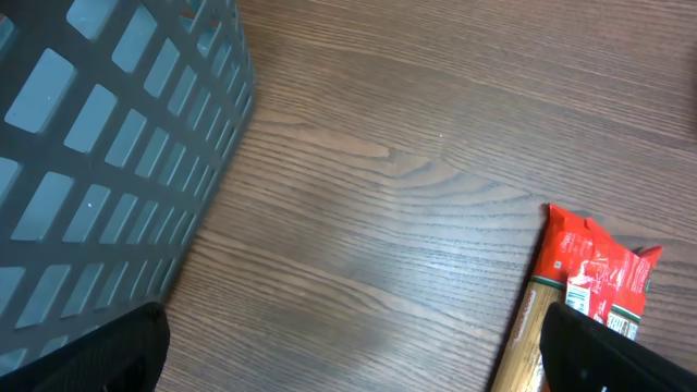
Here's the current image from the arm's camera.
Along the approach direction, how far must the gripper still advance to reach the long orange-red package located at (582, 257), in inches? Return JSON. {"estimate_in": 6.1}
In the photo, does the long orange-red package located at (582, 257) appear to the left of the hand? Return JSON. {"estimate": false}
